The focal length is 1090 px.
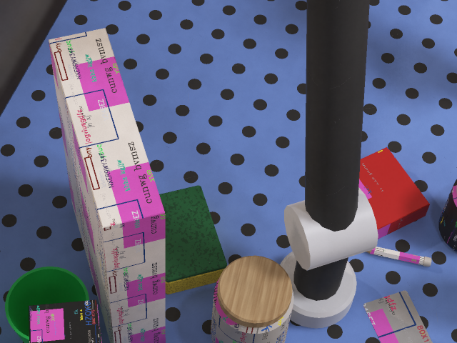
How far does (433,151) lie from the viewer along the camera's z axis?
1325 millimetres

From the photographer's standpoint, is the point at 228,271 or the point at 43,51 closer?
the point at 228,271

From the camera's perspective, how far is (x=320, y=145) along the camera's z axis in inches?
38.63

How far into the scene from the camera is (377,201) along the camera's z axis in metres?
1.25

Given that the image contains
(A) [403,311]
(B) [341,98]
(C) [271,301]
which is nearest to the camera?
(B) [341,98]

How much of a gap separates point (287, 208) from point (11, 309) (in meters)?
0.30

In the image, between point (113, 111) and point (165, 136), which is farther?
point (165, 136)

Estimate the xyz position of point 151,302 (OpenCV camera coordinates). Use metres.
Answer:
(-0.074, 0.127, 1.055)

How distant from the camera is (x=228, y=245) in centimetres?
124.2

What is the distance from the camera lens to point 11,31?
1360 millimetres

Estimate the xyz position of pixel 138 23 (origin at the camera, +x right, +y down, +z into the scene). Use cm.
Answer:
(-11.7, -19.1, 141.0)

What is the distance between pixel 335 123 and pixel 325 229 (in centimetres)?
13.7

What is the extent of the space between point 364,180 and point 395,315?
0.534 feet

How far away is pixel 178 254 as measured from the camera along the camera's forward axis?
119.1 cm

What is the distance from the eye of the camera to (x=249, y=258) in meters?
1.10

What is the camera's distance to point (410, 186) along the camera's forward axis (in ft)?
4.14

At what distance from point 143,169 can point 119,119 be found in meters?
0.06

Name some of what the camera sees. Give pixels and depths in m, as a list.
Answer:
- pencil (401, 256): 1.234 m
- jar (252, 302): 1.078 m
